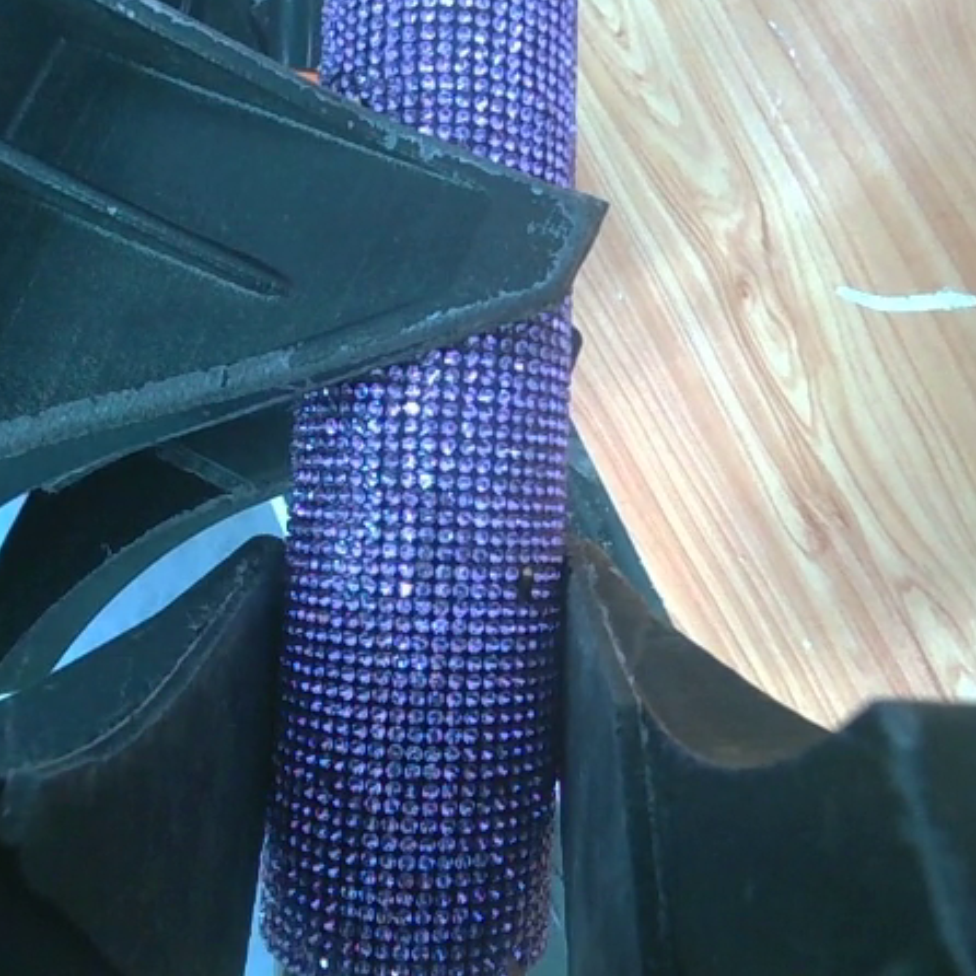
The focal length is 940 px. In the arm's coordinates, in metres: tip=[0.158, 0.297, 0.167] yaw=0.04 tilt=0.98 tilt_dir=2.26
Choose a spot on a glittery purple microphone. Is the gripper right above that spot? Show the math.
Glittery purple microphone: pixel (405, 869)
Going straight down, the gripper lands at: (802, 447)
Offset right in the image ≈ 0.033 m, after correcting for the viewing angle (in raw pixels, the point is left of the landing spot)
Offset up in the image ≈ -0.022 m
Image right, in the arm's axes = (cos(yaw), sin(yaw)) = (cos(0.04), sin(0.04)) = (0.999, 0.040)
Image up, in the arm's axes = (-sin(yaw), cos(yaw)) = (-0.040, 0.999)
Move = offset right · image right + offset up · image up = 0.033 · (0.999, 0.040) + (-0.022) · (-0.040, 0.999) = (0.034, -0.021) m
Goal = tip + move = (0.158, 0.297) + (0.034, -0.021) = (0.192, 0.276) m
Distance to move = √(0.034² + (-0.021)²) = 0.040 m
Lined up (within 0.02 m)? 0.040 ≥ 0.02, so no
